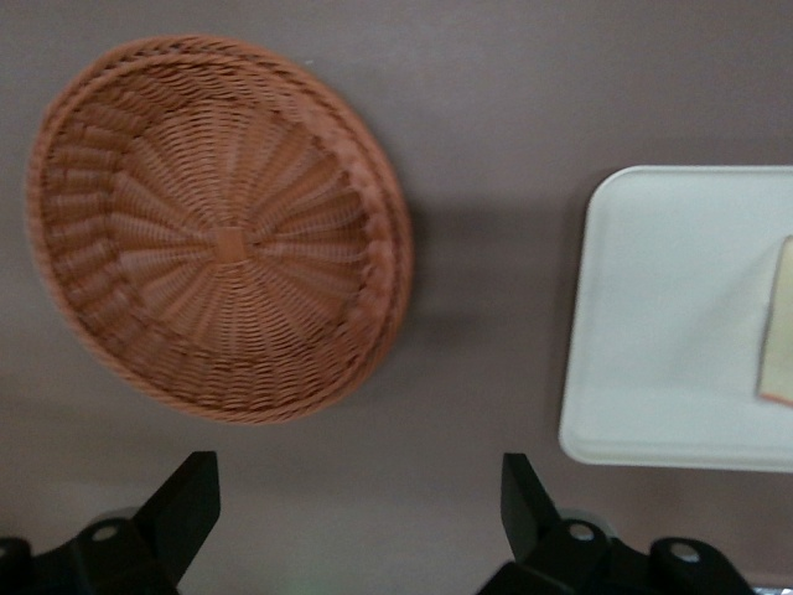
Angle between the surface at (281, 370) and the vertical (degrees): 38
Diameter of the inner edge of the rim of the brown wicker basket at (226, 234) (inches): 11
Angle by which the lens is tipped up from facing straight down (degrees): 21
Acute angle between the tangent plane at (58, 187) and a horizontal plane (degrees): 59
